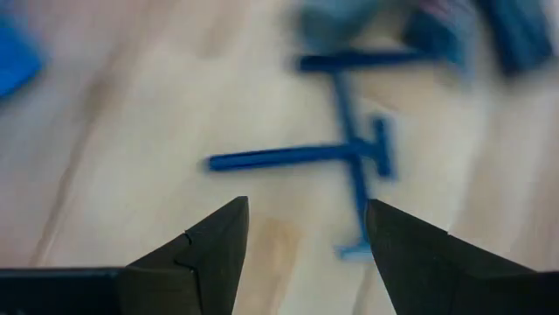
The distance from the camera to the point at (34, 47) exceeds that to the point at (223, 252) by 10 centimetres.
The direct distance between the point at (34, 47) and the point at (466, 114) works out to 29 centimetres.
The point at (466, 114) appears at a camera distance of 20 centimetres.
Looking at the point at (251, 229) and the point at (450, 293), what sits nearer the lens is the point at (450, 293).
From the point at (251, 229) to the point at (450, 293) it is 13 centimetres.
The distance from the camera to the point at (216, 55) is 18 centimetres.
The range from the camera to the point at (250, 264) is 18 centimetres.
